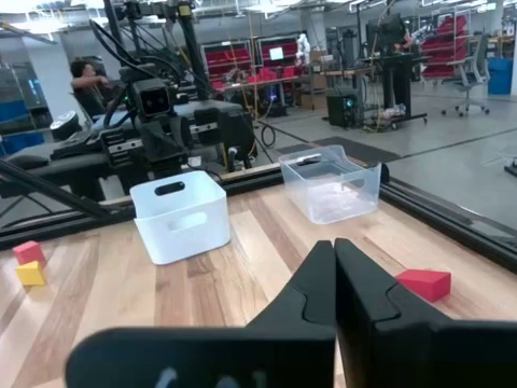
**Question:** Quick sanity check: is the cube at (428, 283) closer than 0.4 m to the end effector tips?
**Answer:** yes

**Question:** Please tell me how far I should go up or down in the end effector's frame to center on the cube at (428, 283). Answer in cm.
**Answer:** down: 16.2

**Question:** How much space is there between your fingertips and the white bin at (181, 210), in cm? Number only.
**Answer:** 42.8

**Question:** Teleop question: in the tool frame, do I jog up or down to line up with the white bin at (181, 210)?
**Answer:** down

